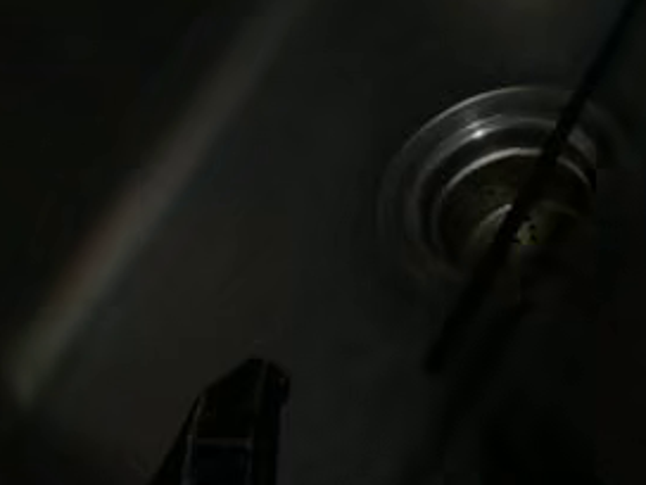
**Do you think the spot at [442, 388] or the spot at [193, 158] is closer to the camera?
1: the spot at [193, 158]
2: the spot at [442, 388]**
2

**Estimate the distance that separates the drain at [495, 189] and the thin black chopstick at [552, 165]. (in inches)**
1.0 inches

**What's the z-distance of the spot at [592, 238] from the camera?
1: 3.4 inches
2: 14.6 inches
3: 7.0 inches
4: 1.6 inches**
2

**How far is the spot at [369, 196] away from the spot at [193, 158]?
1: 2.0 inches
2: 5.8 inches
3: 3.4 inches
4: 9.9 inches**
3

